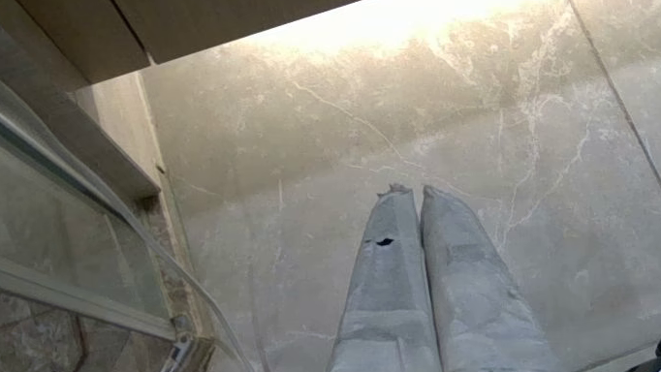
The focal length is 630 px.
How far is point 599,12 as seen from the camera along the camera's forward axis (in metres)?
0.82

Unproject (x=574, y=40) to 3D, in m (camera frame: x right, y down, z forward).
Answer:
(0.319, -0.188, 0.811)

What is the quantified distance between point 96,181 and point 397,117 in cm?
36.8

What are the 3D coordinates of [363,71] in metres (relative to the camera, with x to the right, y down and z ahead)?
(0.045, -0.145, 0.815)

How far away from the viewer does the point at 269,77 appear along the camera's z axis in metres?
0.82

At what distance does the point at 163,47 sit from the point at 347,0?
0.567ft

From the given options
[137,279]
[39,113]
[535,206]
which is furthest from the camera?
[535,206]

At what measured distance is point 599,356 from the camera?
0.68 meters

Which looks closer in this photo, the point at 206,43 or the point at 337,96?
the point at 206,43

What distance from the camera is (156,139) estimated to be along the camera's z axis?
31.41 inches

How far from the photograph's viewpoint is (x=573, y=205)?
0.74m

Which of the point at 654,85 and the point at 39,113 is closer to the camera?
the point at 39,113

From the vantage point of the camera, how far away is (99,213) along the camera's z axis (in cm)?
58.7

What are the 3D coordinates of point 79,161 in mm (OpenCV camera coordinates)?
(-226, -20, 578)

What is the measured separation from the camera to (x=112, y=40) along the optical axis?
0.54 metres

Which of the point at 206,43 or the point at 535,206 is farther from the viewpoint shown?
the point at 535,206

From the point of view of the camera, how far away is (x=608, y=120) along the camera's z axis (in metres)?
0.77

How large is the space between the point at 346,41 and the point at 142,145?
0.971ft

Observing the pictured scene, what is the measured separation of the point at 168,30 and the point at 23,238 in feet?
0.75

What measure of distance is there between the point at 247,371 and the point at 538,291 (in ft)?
1.15

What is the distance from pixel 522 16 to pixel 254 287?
0.49 meters

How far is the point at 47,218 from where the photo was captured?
0.46m

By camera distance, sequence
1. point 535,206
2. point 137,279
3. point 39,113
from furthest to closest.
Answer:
point 535,206 > point 137,279 > point 39,113
